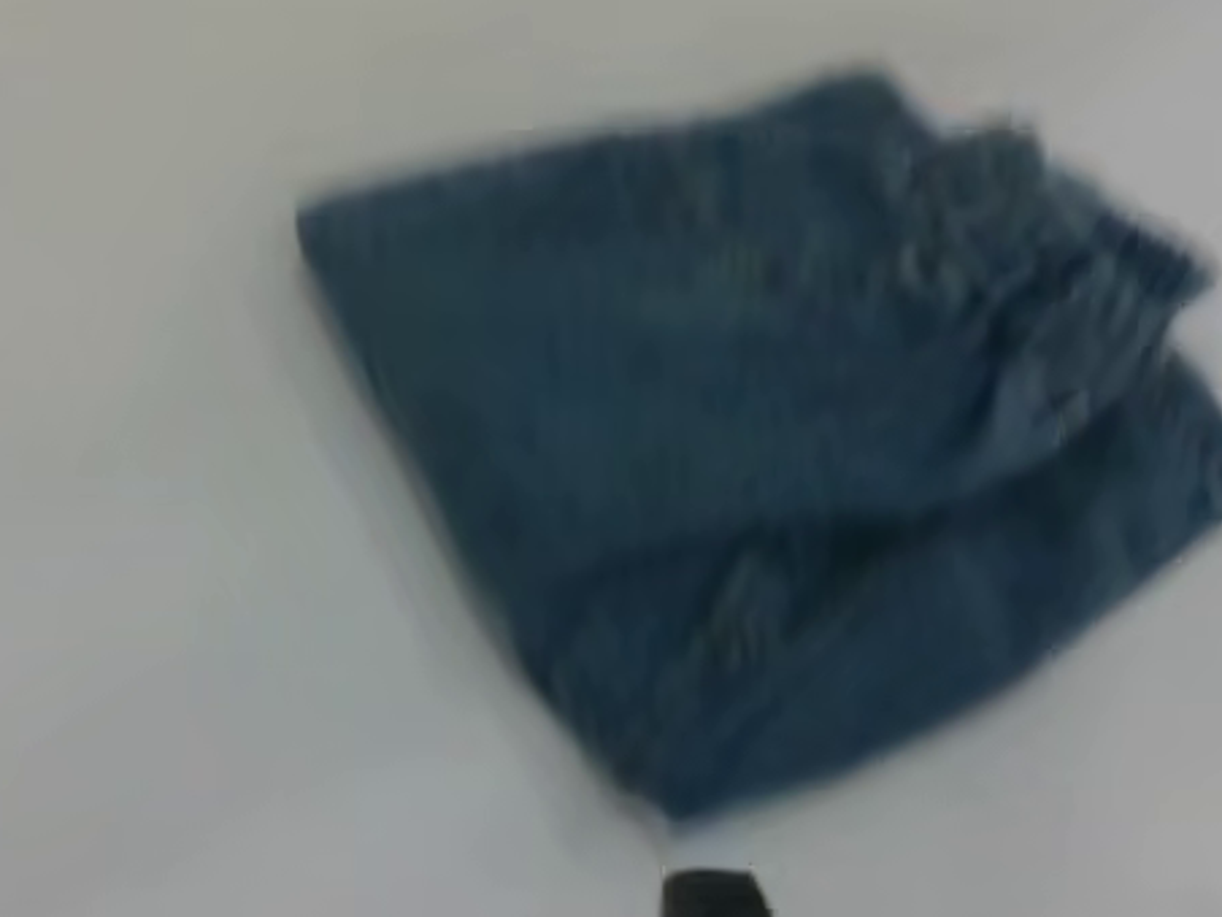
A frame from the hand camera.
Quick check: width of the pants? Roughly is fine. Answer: I'd put it at 246 millimeters.
